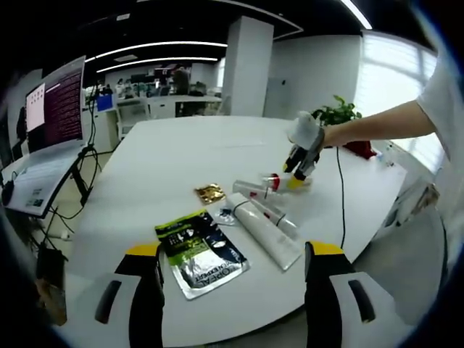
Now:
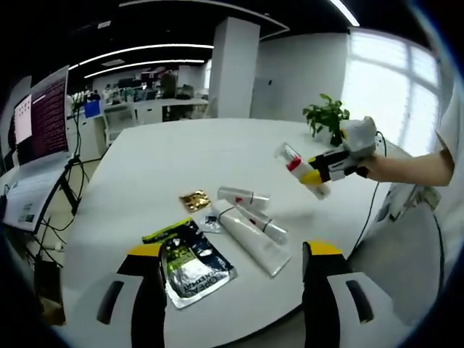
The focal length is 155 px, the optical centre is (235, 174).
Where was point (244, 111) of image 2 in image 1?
[257, 109]
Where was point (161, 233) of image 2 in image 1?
[174, 223]
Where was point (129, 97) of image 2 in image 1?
[142, 92]
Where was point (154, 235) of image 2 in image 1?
[166, 225]
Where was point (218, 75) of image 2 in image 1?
[232, 73]
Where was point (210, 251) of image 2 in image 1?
[224, 243]
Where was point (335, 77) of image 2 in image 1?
[348, 80]
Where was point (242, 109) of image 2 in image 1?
[255, 108]
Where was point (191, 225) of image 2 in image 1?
[205, 217]
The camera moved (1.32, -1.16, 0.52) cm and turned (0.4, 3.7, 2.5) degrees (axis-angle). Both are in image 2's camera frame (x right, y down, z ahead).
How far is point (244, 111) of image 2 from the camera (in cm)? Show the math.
Match in image 1: (257, 109)
Lens distortion: small
With the camera's turn undone = (257, 109) rotated by (-0.4, -3.7, -2.5) degrees = (244, 110)
Parallax in y = 110 - 111 = -1 px, too small to triangulate
Depth by eye ≈ 311.2 cm
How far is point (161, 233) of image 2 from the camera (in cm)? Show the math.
Match in image 1: (174, 223)
Lens distortion: too large to triangulate
Depth by eye ≈ 26.8 cm
